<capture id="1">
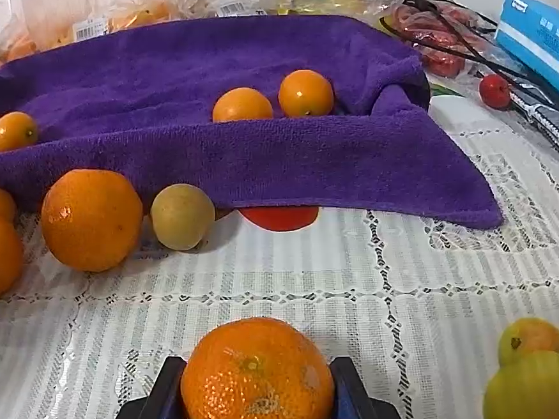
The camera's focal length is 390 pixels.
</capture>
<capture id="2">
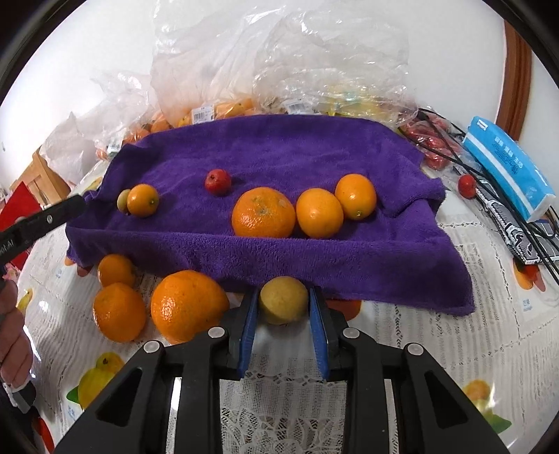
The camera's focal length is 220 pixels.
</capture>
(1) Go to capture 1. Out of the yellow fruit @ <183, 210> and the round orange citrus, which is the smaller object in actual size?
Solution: yellow fruit
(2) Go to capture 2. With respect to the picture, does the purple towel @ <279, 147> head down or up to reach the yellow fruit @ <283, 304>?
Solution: down
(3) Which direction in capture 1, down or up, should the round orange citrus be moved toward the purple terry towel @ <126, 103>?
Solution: up
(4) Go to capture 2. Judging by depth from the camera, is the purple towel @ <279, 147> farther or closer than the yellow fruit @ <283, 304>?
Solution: farther
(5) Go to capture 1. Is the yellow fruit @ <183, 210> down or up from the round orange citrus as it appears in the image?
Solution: up
